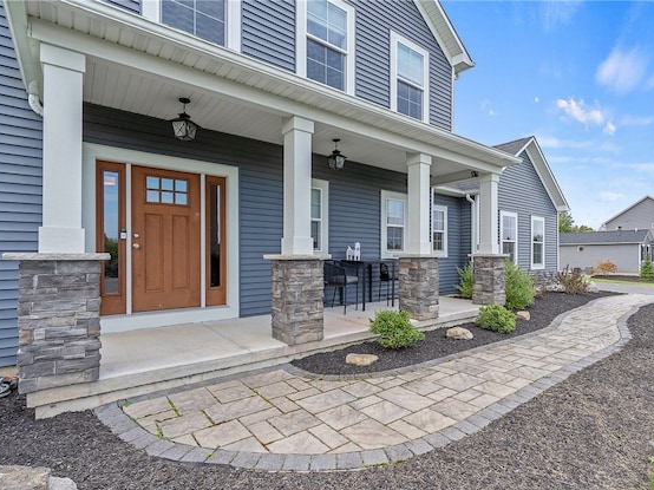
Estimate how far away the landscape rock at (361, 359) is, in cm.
381.8
